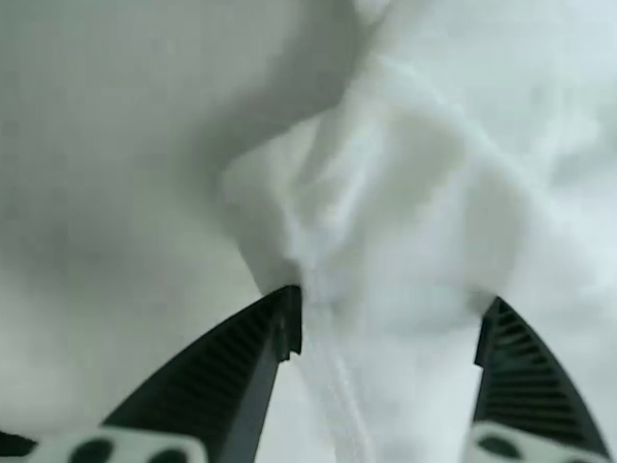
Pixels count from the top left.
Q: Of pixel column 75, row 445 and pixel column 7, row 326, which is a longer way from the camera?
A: Pixel column 7, row 326.
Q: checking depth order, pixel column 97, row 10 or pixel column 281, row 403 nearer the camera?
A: Pixel column 97, row 10.
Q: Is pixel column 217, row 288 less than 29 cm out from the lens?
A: Yes.
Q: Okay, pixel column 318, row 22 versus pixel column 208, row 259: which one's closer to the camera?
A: Pixel column 318, row 22.
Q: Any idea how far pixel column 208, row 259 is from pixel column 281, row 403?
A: 6.1 cm.
